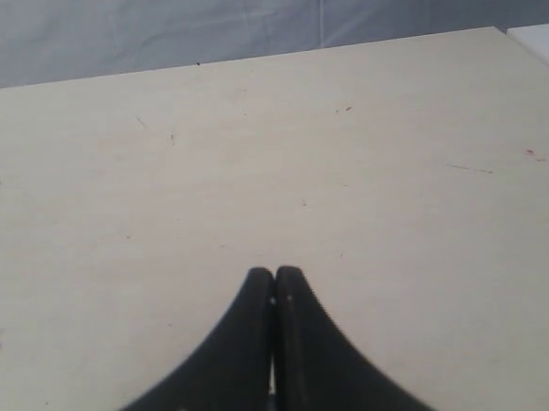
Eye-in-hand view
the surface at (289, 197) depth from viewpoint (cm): 42.2
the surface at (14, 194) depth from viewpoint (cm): 46.3
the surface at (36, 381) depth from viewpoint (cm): 30.8
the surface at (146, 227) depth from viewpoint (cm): 40.8
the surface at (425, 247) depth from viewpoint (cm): 36.2
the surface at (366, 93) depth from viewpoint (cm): 56.3
